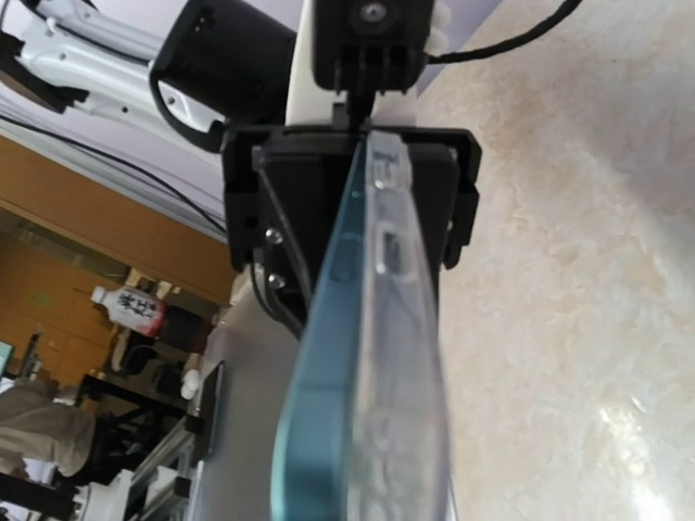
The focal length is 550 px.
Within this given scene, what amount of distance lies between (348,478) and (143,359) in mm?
3469

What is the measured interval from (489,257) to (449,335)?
0.071 meters

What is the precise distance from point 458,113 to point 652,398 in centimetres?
39.8

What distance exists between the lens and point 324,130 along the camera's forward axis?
21.1 centimetres

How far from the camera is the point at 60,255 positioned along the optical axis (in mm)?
5186

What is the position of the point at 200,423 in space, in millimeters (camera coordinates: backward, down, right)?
(-830, 254, -221)

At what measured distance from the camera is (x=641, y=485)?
250 mm

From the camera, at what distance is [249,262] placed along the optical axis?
0.234 metres

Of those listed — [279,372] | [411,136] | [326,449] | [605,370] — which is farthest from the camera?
[279,372]

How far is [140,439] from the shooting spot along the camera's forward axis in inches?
124.05

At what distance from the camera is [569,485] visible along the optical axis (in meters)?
0.285

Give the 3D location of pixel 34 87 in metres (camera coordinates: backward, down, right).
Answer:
(-0.390, -0.136, -0.241)

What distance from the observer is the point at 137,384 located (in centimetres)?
346.9

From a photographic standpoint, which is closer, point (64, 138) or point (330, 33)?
point (330, 33)

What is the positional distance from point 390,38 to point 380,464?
12.8cm

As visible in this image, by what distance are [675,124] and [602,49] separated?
0.419 feet

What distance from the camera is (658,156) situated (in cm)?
32.7

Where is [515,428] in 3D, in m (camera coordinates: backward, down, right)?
(-0.340, 0.108, 0.111)

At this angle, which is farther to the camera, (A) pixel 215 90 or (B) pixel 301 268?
(A) pixel 215 90

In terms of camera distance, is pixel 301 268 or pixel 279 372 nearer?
pixel 301 268

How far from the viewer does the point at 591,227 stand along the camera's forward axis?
35.6 cm

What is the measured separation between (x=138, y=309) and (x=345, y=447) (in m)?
0.978

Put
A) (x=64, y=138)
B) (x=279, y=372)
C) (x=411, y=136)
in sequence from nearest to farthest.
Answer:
1. (x=411, y=136)
2. (x=279, y=372)
3. (x=64, y=138)
